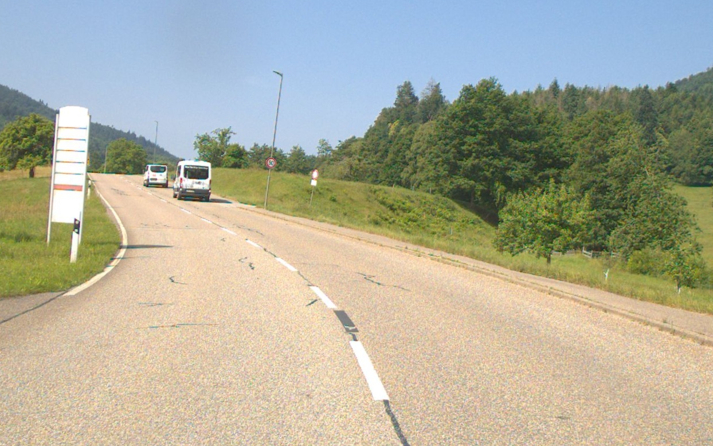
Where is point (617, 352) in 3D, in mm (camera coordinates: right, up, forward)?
(2766, -1306, 9811)

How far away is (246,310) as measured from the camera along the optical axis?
42.6 feet

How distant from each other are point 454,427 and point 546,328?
17.3ft

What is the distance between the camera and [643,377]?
8.53 m

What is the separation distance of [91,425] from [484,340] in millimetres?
5354

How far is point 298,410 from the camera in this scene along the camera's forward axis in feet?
23.0

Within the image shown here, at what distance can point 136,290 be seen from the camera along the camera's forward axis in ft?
50.8

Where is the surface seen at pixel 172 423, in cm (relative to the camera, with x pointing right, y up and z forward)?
(-129, -134, 653)

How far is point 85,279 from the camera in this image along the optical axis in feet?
55.4

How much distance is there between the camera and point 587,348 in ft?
33.0

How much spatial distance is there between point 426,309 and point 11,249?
1077 cm

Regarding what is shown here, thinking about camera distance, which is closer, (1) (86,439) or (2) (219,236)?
(1) (86,439)

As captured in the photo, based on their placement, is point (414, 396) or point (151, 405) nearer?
point (151, 405)

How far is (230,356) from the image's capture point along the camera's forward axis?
9264 millimetres

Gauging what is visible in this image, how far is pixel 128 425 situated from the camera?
21.3ft

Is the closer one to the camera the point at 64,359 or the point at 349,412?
the point at 349,412

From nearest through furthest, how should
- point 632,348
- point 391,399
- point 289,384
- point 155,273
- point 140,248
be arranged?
point 391,399
point 289,384
point 632,348
point 155,273
point 140,248

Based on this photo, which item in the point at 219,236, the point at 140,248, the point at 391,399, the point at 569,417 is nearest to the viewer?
the point at 569,417

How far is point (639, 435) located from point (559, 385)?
5.74 feet

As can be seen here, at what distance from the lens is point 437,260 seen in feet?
74.1

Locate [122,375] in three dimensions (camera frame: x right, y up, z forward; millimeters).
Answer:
(-2076, -1282, 8243)

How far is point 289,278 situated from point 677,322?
8.04 m

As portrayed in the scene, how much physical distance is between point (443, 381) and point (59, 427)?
3300 mm
